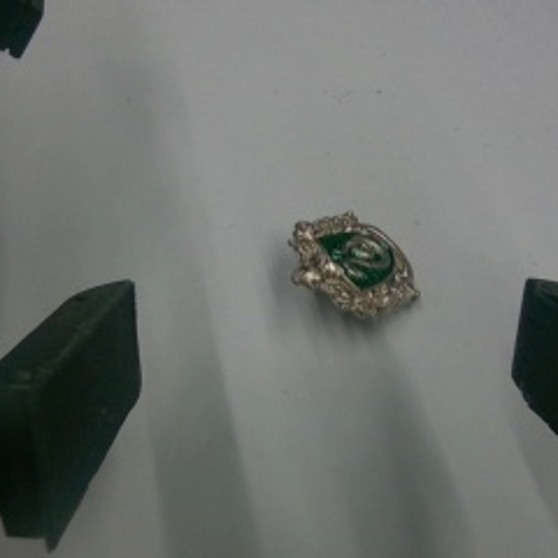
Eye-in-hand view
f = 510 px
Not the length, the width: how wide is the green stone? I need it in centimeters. 1.7cm
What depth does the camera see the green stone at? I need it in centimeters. 13.3cm
